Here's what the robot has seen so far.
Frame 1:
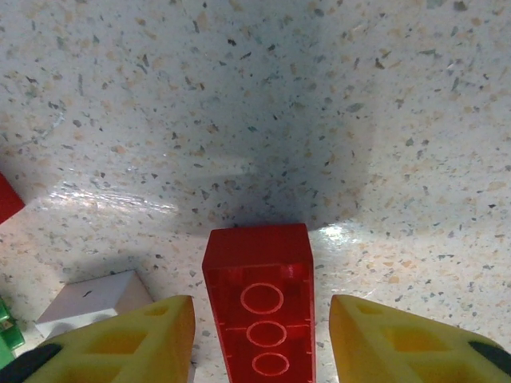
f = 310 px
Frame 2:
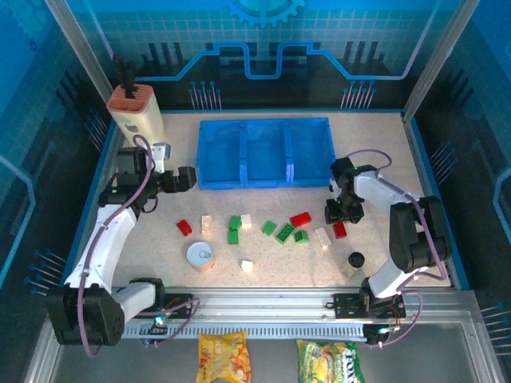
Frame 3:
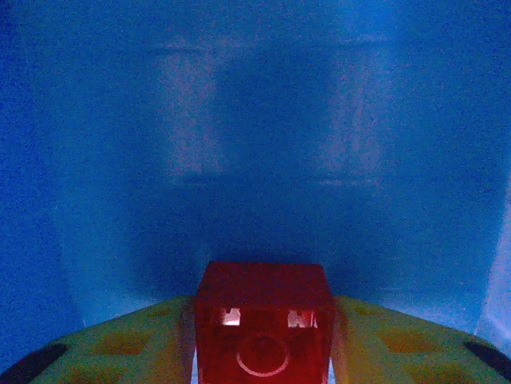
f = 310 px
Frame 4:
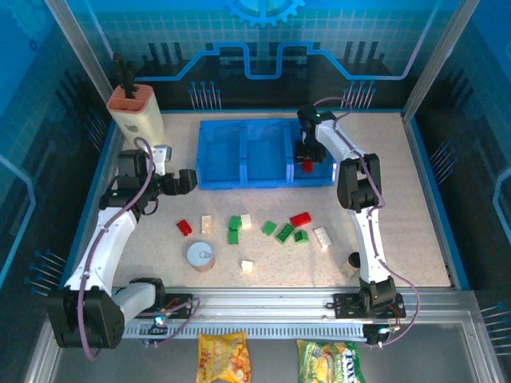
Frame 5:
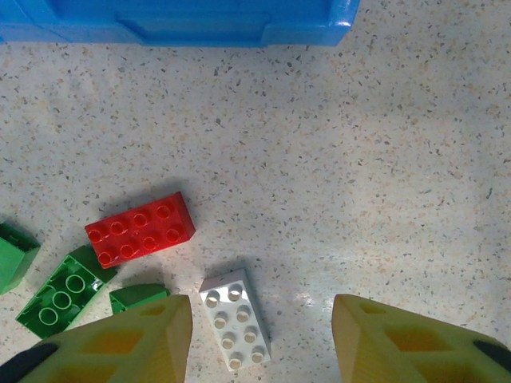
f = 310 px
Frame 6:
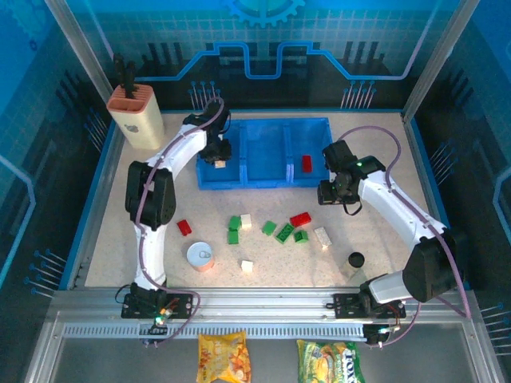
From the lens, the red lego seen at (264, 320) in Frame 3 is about 3.1 in away.
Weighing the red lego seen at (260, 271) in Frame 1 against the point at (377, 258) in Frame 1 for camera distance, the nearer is the red lego seen at (260, 271) in Frame 1.
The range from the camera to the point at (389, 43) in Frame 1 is 3.2 in.
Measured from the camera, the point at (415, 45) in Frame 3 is 2.9 in away.
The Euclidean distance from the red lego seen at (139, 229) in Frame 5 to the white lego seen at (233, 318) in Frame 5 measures 3.4 in.
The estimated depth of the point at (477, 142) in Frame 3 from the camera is 3.1 in.
